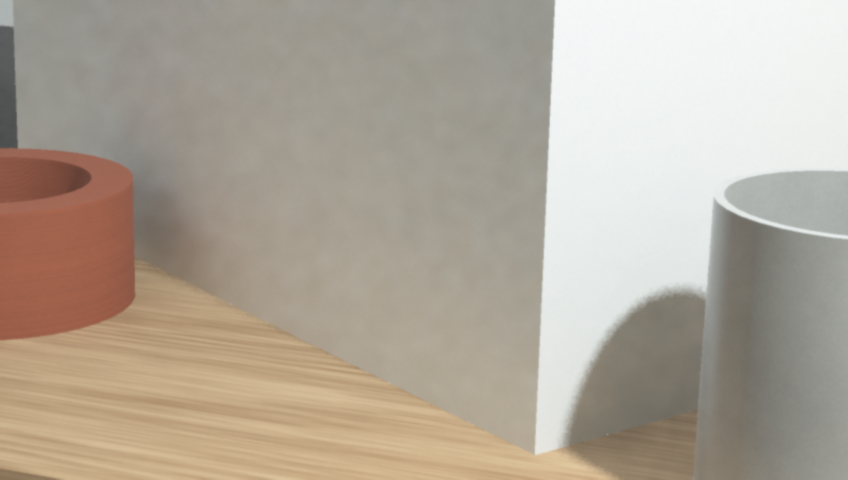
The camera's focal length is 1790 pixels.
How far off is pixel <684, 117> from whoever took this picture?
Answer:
57.3 cm
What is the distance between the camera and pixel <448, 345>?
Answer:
59.6 cm
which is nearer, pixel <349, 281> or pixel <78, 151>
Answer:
Pixel <349, 281>
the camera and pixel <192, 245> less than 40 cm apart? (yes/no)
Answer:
No
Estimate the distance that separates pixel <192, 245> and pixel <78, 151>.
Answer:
10.3 cm
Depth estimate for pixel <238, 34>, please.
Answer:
67.5 cm
